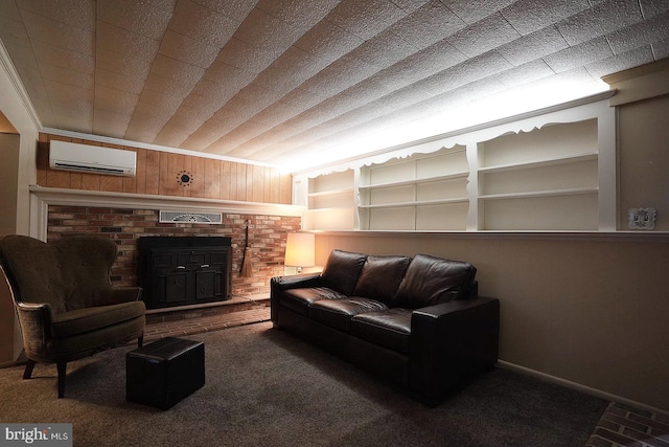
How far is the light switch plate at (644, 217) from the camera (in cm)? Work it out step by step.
Edge pixels: (628, 218), (656, 218)
Actual size ~ 18.2 cm
Size in pixels = 656 - 628 = 28 px
Focal length ~ 320 px
Distance = focal length * actual size / size in pixels = 320 * 18.2 / 28 = 208.0 cm
